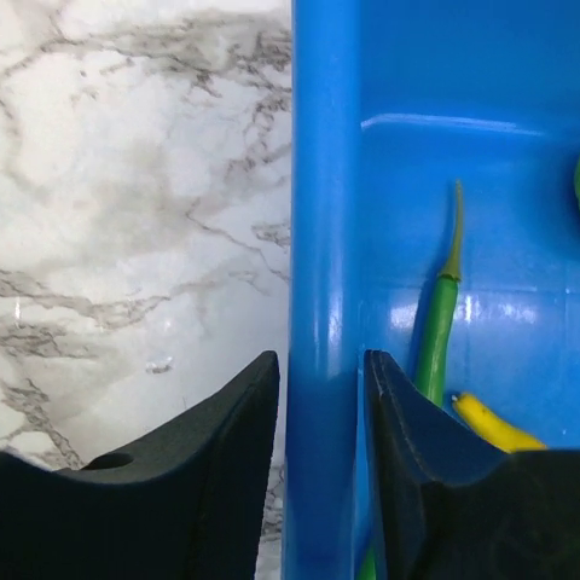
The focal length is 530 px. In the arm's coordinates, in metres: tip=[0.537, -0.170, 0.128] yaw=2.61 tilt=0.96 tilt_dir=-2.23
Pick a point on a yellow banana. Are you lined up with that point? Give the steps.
Yellow banana: pixel (503, 429)
Spot straight below the gripper: (321, 361)
Error right in the image ≈ 0.101 m
Error up in the image ≈ -0.037 m
Image right, in the arm's axes = (cos(yaw), sin(yaw)) = (cos(2.61), sin(2.61)) = (-0.862, 0.507)
Image up, in the arm's axes = (-sin(yaw), cos(yaw)) = (-0.507, -0.862)
Move = error right · image right + error up · image up = 0.101 · (-0.862, 0.507) + (-0.037) · (-0.507, -0.862) = (-0.068, 0.083) m
Goal = tip + move = (0.537, -0.170) + (-0.068, 0.083) = (0.469, -0.087) m
Length of the move = √((-0.068)² + 0.083²) = 0.107 m
Lined up (within 0.02 m)? 0.107 ≥ 0.02, so no
